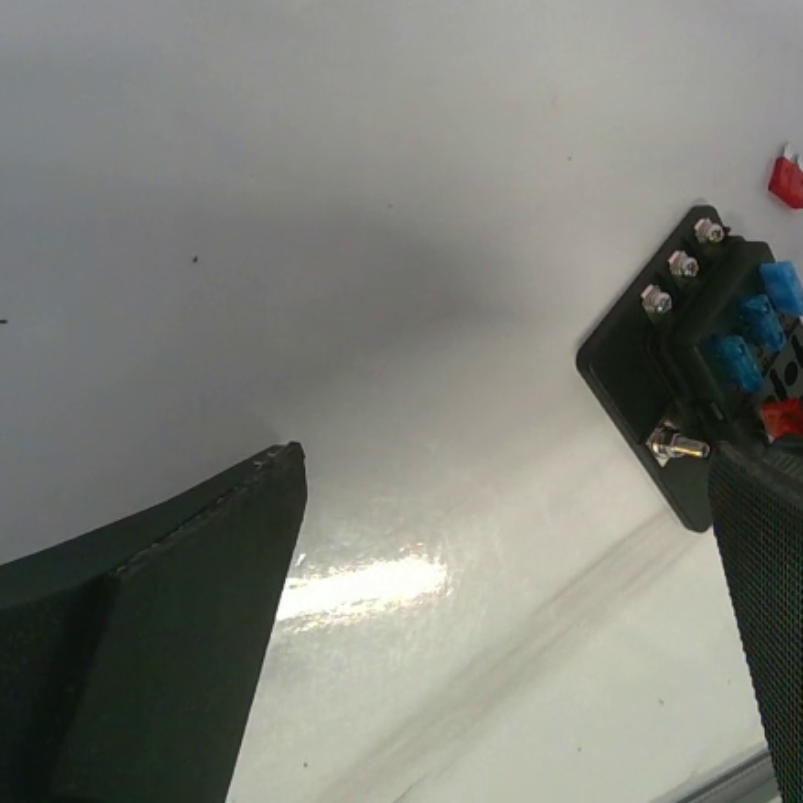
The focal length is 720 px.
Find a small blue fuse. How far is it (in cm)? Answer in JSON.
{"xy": [783, 286], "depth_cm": 21.2}
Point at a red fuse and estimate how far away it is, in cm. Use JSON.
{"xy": [787, 182], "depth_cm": 24.7}
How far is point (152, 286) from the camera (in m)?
0.134
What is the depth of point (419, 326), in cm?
16.9
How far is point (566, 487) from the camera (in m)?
0.204
